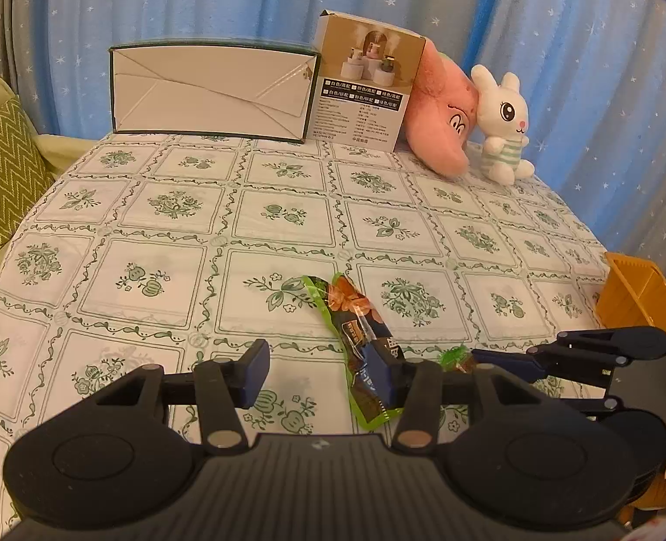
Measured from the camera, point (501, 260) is 0.310 metres away.
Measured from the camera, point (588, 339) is 0.157 metres away.
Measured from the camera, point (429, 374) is 0.091 metres away.
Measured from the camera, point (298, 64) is 0.331 metres away.
